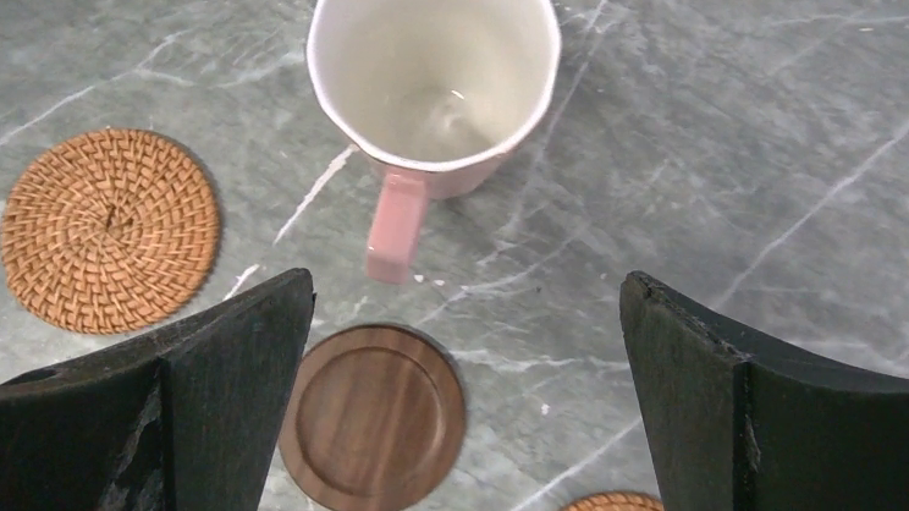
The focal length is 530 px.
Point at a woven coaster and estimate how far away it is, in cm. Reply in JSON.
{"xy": [111, 220], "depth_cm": 25.3}
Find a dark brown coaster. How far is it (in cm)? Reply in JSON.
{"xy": [374, 426], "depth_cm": 25.6}
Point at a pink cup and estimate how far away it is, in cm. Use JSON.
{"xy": [395, 58], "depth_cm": 24.4}
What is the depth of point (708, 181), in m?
0.30
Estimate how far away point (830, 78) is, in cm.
31.5
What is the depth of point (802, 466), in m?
0.06
